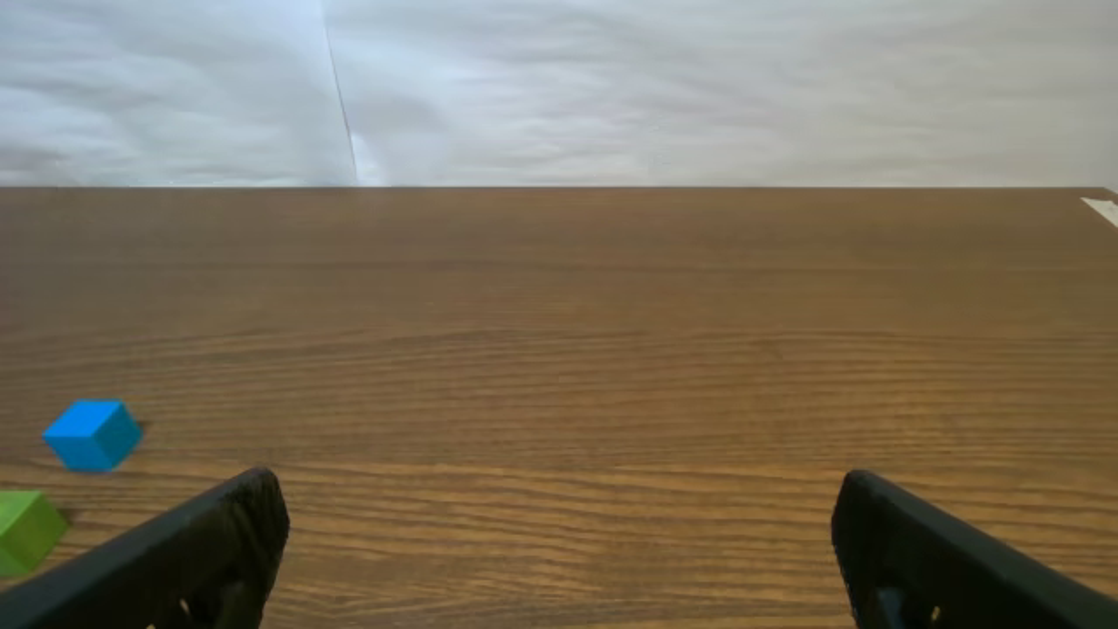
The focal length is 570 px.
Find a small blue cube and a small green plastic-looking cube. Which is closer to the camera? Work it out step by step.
Small blue cube: at (91, 435), depth ≈ 29.4 cm
Small green plastic-looking cube: at (32, 523), depth ≈ 25.5 cm
Compare the depths: 25.5 < 29.4
Closer to the camera: small green plastic-looking cube
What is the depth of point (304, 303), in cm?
43.5
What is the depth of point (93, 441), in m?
0.295
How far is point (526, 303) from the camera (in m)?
0.432
